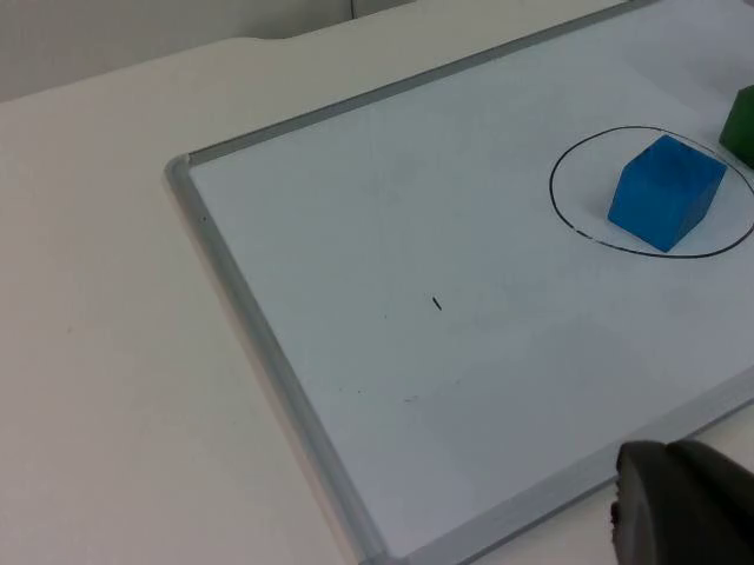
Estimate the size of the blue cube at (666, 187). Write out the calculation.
Physical span ≈ 6.8 cm
Endpoints: (640, 238), (688, 146)
Apparent span = √((688 − 640)² + (238 − 146)²) = 104 px
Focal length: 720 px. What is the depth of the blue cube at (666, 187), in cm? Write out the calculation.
Depth = focal length × physical span ÷ apparent span = 720 × 6.8 ÷ 104 = 47.1 cm
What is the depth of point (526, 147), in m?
0.59
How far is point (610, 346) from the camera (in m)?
0.46
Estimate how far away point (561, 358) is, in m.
0.46
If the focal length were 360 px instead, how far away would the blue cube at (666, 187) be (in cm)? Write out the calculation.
Depth = focal length × physical span ÷ apparent span = 360 × 6.8 ÷ 104 = 23.5 cm
